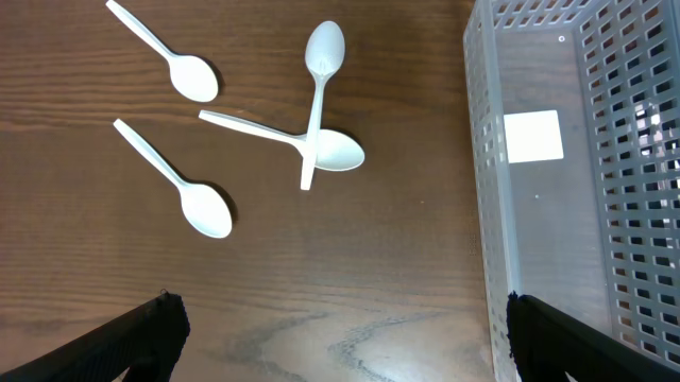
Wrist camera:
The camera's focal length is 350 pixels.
depth to point [20, 356] ... 33 centimeters
depth to point [562, 47] ... 32 centimeters
depth to point [496, 313] ... 28 centimeters
depth to point [324, 264] ... 32 centimeters
depth to point [418, 154] ... 32 centimeters
depth to point [540, 117] ... 31 centimeters
point [4, 241] depth from viewpoint ... 34 centimeters
